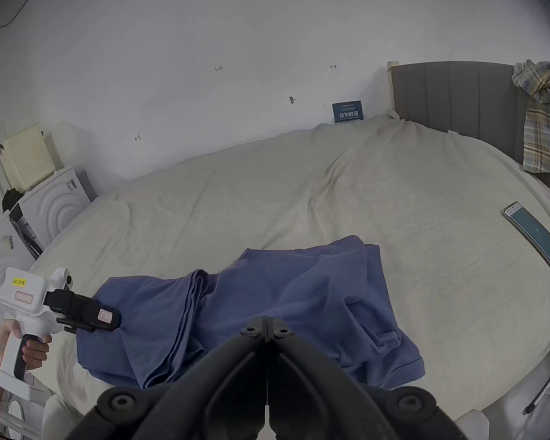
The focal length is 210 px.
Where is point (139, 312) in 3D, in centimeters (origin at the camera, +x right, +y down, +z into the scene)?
(-18.7, 12.6, 22.7)

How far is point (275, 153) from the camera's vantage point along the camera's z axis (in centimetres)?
72.7

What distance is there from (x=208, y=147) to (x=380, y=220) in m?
1.102

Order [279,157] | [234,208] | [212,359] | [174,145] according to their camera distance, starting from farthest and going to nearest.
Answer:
1. [174,145]
2. [279,157]
3. [234,208]
4. [212,359]

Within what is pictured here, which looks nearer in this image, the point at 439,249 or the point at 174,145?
the point at 439,249

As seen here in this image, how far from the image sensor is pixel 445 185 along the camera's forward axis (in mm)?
328

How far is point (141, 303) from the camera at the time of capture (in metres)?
0.241

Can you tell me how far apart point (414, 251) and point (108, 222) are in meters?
0.879

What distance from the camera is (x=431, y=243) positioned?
23.9cm

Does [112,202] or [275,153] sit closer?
[275,153]

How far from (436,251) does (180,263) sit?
40.1 cm

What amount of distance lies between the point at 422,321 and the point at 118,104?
64.19 inches

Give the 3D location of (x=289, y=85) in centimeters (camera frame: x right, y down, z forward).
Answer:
(8.7, -72.7, 97.4)

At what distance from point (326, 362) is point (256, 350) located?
0.096 feet

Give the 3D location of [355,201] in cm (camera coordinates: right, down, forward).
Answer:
(14.7, -3.5, 36.3)

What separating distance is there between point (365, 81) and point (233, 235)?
45.72 inches

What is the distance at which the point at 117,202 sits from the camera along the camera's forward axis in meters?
0.770

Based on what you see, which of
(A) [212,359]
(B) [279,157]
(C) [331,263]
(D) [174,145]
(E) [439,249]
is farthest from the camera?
(D) [174,145]

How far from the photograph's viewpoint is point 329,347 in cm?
13.9

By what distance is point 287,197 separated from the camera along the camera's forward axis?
0.429 m

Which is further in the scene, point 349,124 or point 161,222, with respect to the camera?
point 349,124

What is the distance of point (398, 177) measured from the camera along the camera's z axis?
1.286 ft

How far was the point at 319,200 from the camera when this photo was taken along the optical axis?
0.388 m
